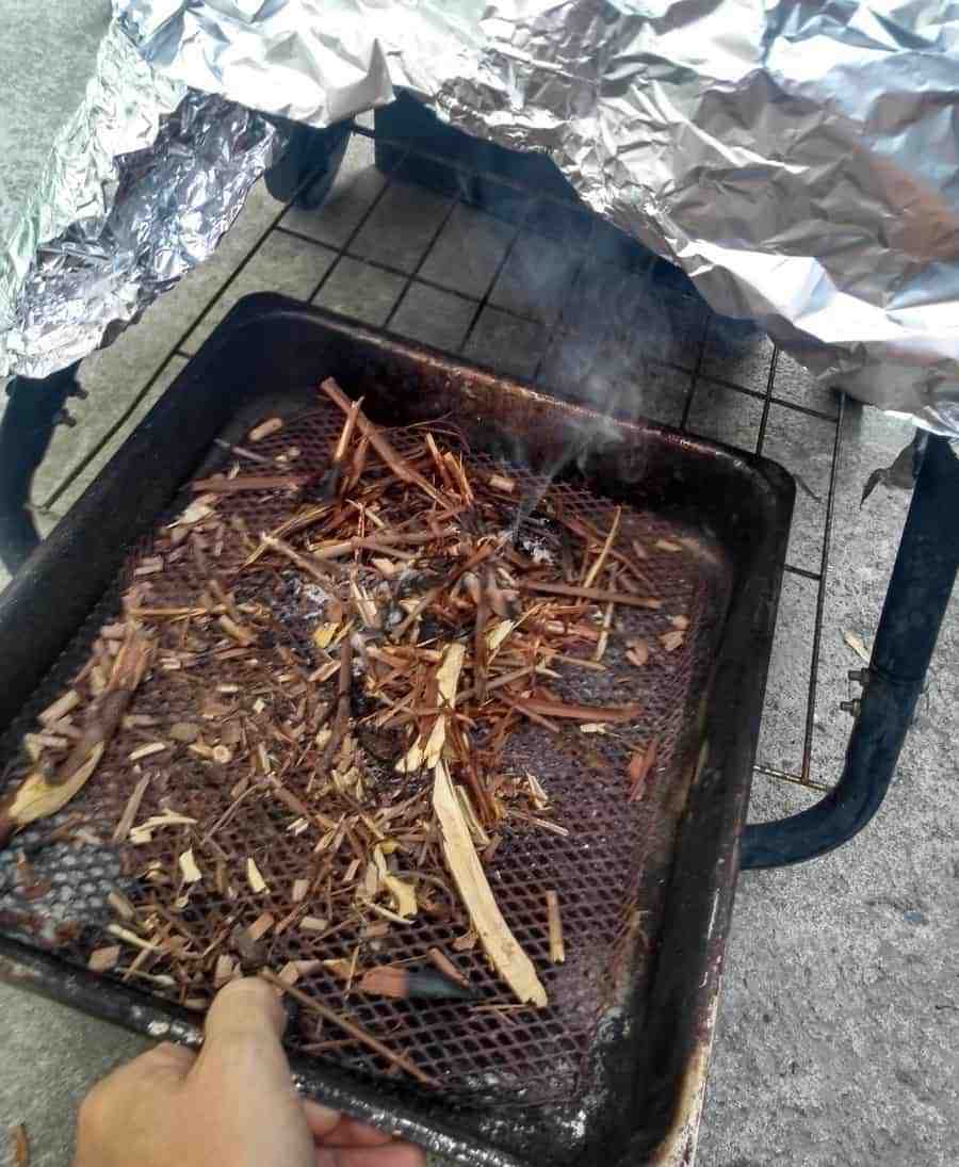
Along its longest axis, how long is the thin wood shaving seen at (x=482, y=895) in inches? 3.6 inches.
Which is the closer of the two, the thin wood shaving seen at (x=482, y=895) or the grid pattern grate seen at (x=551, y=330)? The thin wood shaving.
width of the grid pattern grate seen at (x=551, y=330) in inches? 14.7 inches.
